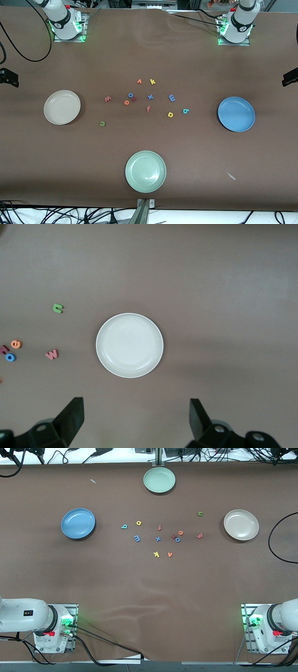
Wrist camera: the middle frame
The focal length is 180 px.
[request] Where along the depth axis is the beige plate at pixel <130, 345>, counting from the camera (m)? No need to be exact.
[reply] Approximately 0.55 m
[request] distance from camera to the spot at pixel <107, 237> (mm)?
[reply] Approximately 486 mm
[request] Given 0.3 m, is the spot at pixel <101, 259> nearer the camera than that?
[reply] No
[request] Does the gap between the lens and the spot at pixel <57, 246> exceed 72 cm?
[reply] No
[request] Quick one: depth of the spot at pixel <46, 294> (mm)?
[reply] Approximately 514 mm
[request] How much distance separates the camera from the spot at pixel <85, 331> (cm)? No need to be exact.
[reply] Approximately 54 cm
